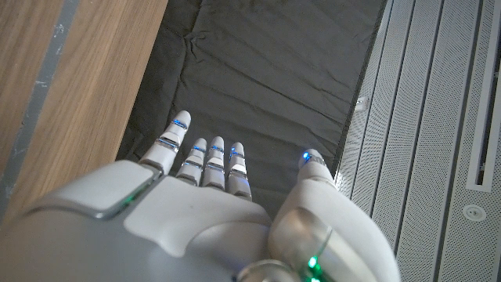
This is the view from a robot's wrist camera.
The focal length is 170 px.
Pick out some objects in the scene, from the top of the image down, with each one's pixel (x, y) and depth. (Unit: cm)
1. grey perforated metal panel: [388, 75], 145.4 cm
2. black cloth: [279, 79], 71.2 cm
3. grey perforated metal panel: [396, 168], 122.7 cm
4. grey perforated metal panel: [345, 175], 158.2 cm
5. grey perforated metal panel: [419, 245], 100.7 cm

